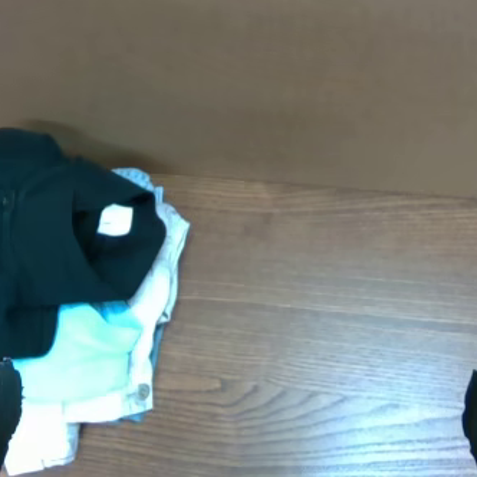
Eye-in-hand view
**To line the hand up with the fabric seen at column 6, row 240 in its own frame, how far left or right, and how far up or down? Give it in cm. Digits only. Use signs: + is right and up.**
-19.3, -10.8

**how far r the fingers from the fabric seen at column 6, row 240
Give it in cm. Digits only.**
34.0

